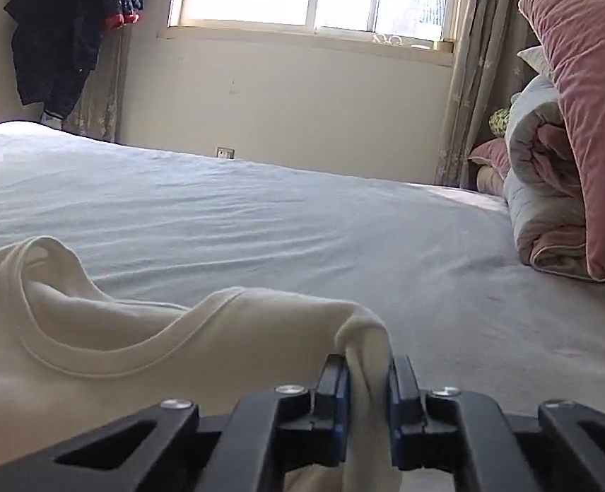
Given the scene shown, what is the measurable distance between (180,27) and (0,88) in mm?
908

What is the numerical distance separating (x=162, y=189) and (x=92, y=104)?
1719mm

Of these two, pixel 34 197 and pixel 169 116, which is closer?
pixel 34 197

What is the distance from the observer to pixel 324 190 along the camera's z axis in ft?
3.60

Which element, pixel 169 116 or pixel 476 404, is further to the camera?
pixel 169 116

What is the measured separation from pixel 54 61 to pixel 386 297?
2.06 m

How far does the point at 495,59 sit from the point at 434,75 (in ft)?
0.99

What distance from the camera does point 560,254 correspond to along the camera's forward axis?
69.0 cm

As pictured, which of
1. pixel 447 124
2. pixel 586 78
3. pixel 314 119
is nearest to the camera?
pixel 586 78

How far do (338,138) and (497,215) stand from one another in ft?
4.53

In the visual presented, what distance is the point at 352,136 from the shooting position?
230.3 cm

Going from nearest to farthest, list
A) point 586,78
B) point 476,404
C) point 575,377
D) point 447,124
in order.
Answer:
point 476,404
point 575,377
point 586,78
point 447,124

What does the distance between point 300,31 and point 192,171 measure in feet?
4.63

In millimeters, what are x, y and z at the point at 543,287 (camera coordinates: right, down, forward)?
(306, 54, 622)

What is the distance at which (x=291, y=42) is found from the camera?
2.28 m

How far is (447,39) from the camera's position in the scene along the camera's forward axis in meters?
2.19

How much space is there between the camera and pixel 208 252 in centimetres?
62.8

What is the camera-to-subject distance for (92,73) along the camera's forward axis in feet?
7.57

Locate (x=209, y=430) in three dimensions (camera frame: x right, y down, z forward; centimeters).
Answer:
(-1.7, 3.2, 8.9)

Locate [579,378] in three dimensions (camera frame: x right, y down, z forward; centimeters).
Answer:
(22.8, 11.2, 38.4)

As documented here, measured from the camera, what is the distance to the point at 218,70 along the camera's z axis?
7.735ft

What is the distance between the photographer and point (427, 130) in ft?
7.29
